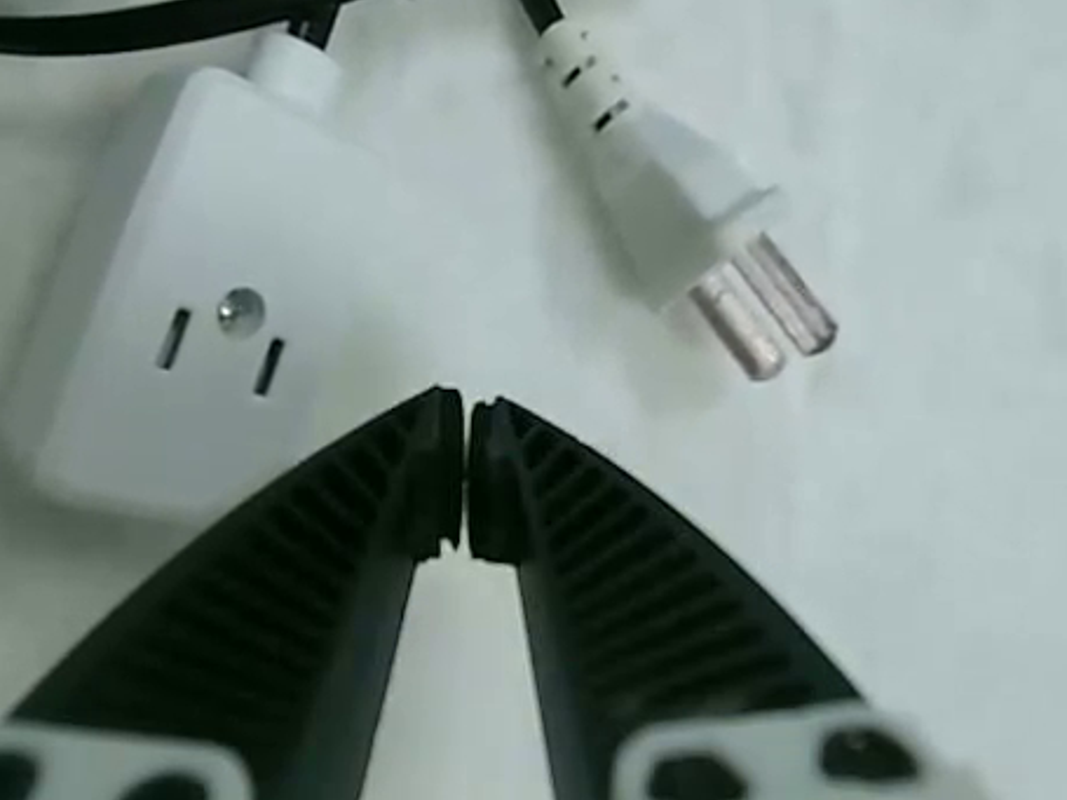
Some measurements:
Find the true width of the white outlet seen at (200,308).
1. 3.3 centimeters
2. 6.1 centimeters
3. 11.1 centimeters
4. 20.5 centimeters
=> 1
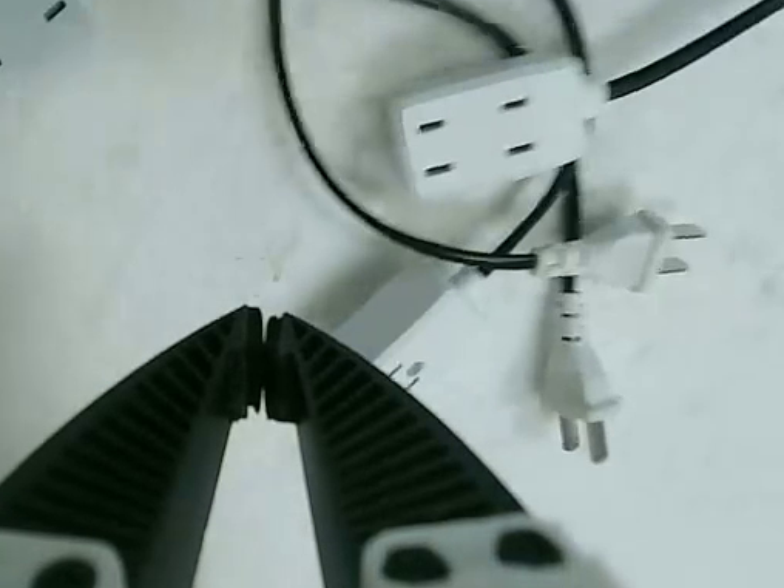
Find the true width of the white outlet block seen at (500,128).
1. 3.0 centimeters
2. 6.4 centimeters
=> 1
